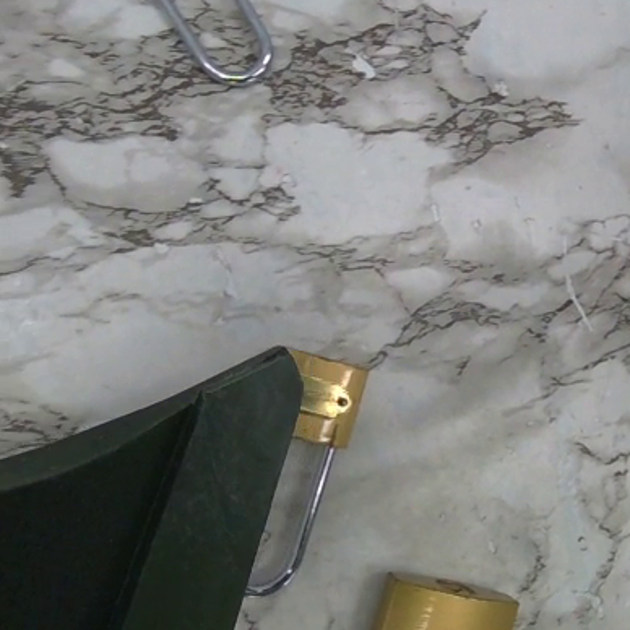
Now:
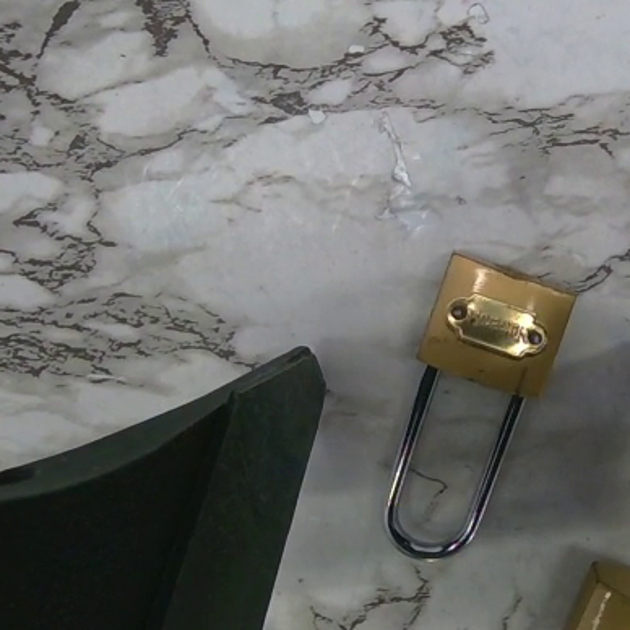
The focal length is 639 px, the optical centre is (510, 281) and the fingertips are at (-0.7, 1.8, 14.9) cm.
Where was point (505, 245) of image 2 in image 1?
[312, 340]
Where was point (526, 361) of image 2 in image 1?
[337, 420]
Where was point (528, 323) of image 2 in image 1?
[338, 392]
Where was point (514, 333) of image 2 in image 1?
[329, 399]
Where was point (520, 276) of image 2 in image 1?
[330, 360]
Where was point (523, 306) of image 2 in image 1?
[334, 380]
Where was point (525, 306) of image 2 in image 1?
[336, 379]
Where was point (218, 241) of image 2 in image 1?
[65, 349]
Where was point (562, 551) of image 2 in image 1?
[363, 572]
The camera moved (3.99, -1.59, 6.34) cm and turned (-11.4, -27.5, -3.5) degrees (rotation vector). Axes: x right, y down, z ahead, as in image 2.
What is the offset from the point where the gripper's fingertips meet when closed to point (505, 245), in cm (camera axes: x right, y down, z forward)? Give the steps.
Match in image 1: (312, 340)
Lens distortion: small
With the camera's turn undone = (312, 340) rotated by (11.4, 27.5, 3.5) degrees = (627, 208)
Shift in x = 627 − 505 = 122 px
Pixels from centre = 627 − 510 = 117 px
Depth = (focal length × move right − pixels from centre × move ahead) / shift = (639 × 3.99 − 117 × 6.34) / 122 = (2549.61 − 741.78) / 122 = 1807.83 / 122 = 14.8 cm
Right of the camera = (x − centre x) × depth / focal length = (505 − 510) × 14.8 / 639 = -0.1 cm
Down from the camera = (y − centre y) × depth / focal length = (245 − 281) × 14.8 / 639 = -0.8 cm
From the fingertips = (right, down, depth) − fingertips = (-0.1, -0.8, 14.8) − (-0.7, 1.8, 14.9) = (0.6, -2.6, -0.1) cm
Between the fingers? no
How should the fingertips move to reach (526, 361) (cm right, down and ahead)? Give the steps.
Match in image 1: (337, 420)
Lens distortion: small
With the camera's turn undone = (337, 420) rotated by (11.4, 27.5, 3.5) degrees = (647, 286)
Shift in x = 647 − 526 = 121 px
Pixels from centre = 647 − 510 = 137 px
Depth = (focal length × move right − pixels from centre × move ahead) / shift = (639 × 3.99 − 137 × 6.34) / 121 = (2549.61 − 868.58) / 121 = 1681.03 / 121 = 13.9 cm
Right of the camera = (x − centre x) × depth / focal length = (526 − 510) × 13.9 / 639 = 0.3 cm
Down from the camera = (y − centre y) × depth / focal length = (361 − 281) × 13.9 / 639 = 1.7 cm
From the fingertips = (right, down, depth) − fingertips = (0.3, 1.7, 13.9) − (-0.7, 1.8, 14.9) = (1.0, -0.1, -1.0) cm
Between the fingers? yes
